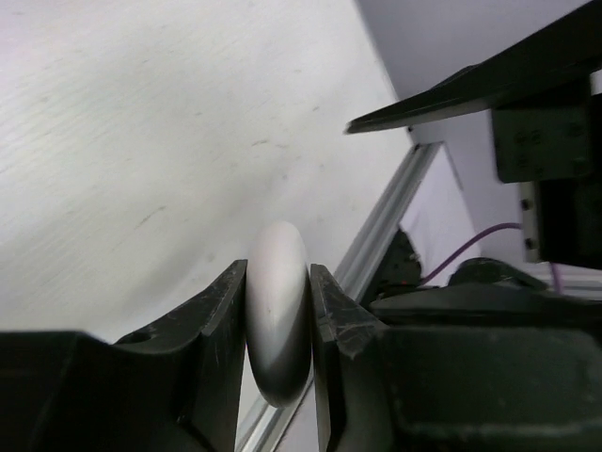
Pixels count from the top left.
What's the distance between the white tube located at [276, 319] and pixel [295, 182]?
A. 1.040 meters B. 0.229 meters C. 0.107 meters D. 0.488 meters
B
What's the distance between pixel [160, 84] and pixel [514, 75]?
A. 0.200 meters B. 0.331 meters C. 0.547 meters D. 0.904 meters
A
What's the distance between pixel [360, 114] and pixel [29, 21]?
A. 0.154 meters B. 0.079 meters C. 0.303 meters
C
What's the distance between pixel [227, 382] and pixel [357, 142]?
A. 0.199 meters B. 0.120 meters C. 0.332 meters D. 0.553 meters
C
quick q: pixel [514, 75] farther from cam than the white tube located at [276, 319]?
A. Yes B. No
A
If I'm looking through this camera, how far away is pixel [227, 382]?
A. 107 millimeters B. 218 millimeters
A
